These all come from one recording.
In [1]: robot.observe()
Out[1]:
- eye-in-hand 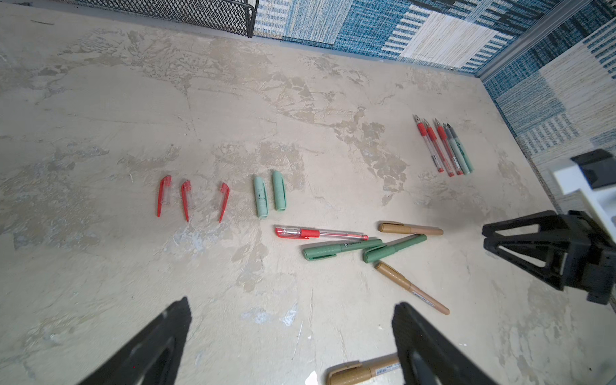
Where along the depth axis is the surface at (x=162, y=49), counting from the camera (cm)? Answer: about 34.9 centimetres
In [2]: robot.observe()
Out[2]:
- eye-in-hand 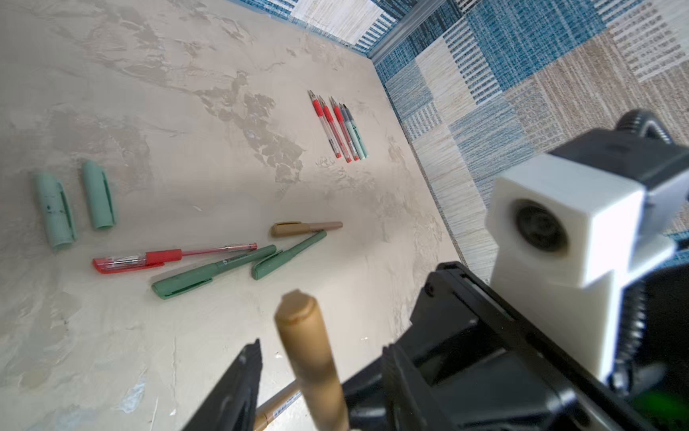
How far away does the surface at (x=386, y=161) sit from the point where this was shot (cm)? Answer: about 65.8 centimetres
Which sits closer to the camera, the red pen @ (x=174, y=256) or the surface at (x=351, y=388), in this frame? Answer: the surface at (x=351, y=388)
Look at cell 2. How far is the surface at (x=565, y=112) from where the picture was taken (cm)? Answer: about 64.0 centimetres
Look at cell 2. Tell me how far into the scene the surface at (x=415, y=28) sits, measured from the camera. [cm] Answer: about 77.8 centimetres
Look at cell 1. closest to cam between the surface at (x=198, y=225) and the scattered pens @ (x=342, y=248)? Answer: the surface at (x=198, y=225)
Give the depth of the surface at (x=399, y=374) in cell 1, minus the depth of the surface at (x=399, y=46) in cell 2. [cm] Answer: -49.6 centimetres
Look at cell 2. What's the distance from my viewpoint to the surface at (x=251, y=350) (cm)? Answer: about 8.7 centimetres
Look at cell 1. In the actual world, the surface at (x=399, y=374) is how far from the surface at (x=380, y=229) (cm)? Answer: about 18.3 centimetres
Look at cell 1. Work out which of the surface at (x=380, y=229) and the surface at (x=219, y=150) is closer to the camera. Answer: the surface at (x=219, y=150)
